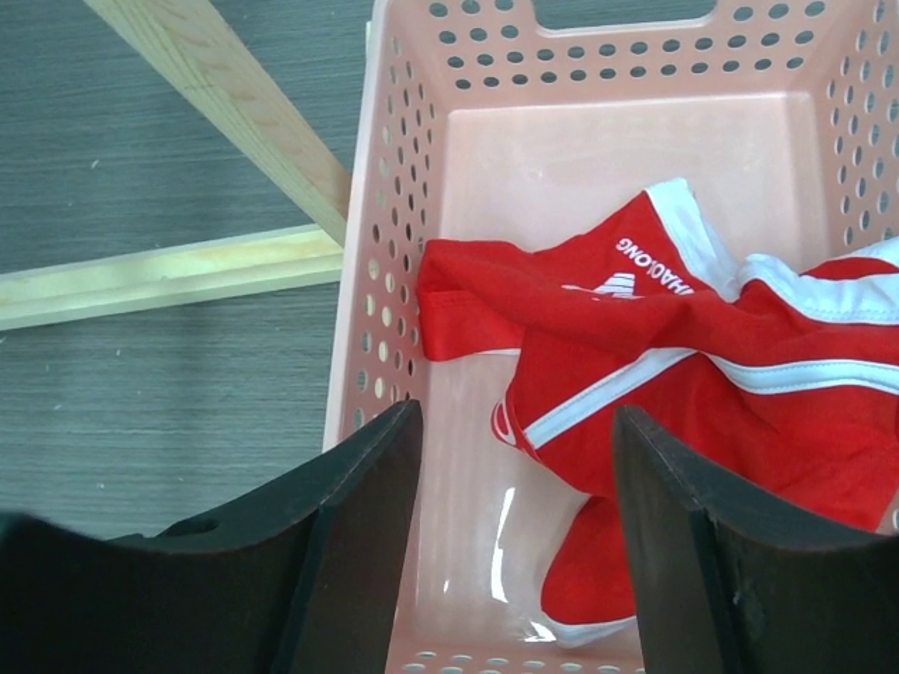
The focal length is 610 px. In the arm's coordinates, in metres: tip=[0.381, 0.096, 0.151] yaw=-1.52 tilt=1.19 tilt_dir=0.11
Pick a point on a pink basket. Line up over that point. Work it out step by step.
Pink basket: at (762, 98)
Where the gripper would land: (552, 462)
Error right in the image ≈ 0.107 m
Error up in the image ≈ 0.185 m
Image right, in the arm's axes = (cos(yaw), sin(yaw)) = (cos(-1.52), sin(-1.52)) = (0.051, -0.999)
Image up, in the arm's axes = (-sin(yaw), cos(yaw)) = (0.999, 0.051)
Move = error right × image right + error up × image up = 0.107 × (0.051, -0.999) + 0.185 × (0.999, 0.051) = (0.190, -0.097) m
Goal = tip + move = (0.381, 0.096) + (0.190, -0.097) = (0.571, -0.001) m
Distance to move = √(0.190² + (-0.097)²) = 0.213 m
Lined up already (within 0.02 m)? 0.213 ≥ 0.02, so no
